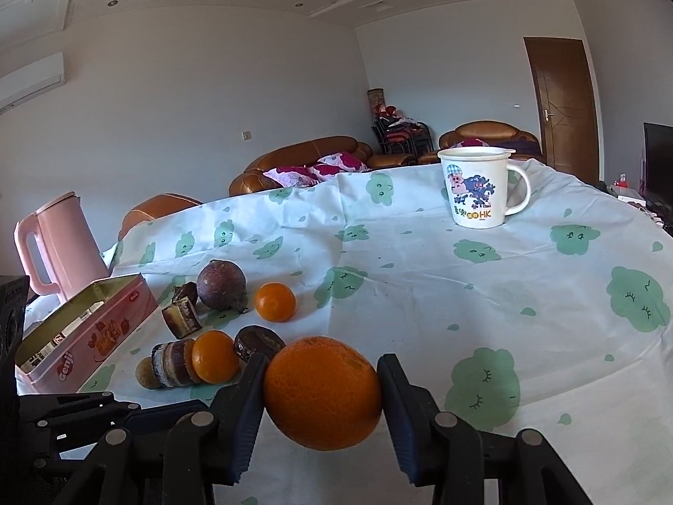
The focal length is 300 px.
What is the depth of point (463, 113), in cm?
339.9
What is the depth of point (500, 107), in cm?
301.0
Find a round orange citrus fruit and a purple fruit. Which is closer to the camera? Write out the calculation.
Round orange citrus fruit: at (321, 389), depth: about 9.5 cm
Purple fruit: at (221, 281), depth: about 27.7 cm
Depths: 9.5 < 27.7
Closer: round orange citrus fruit
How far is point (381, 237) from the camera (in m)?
0.374
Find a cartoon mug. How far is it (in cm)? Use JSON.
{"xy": [476, 171], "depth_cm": 30.4}
